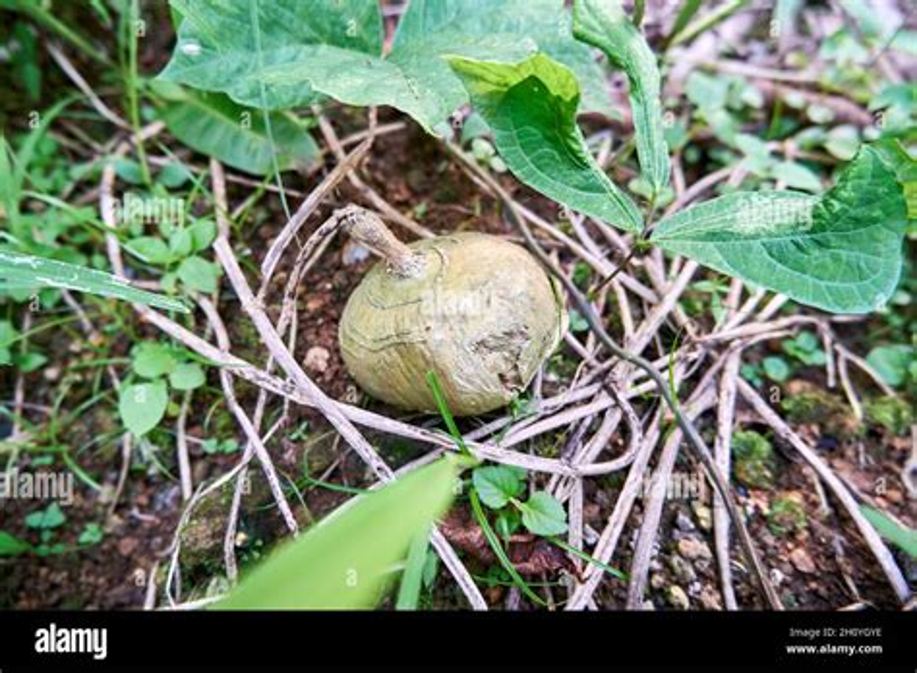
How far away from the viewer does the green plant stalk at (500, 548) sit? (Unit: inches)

about 16.5 inches

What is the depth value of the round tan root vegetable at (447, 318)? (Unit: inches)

about 16.3 inches

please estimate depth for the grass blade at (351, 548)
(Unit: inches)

about 12.5 inches

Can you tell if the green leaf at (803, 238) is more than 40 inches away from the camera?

no

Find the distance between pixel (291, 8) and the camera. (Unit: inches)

about 18.2 inches

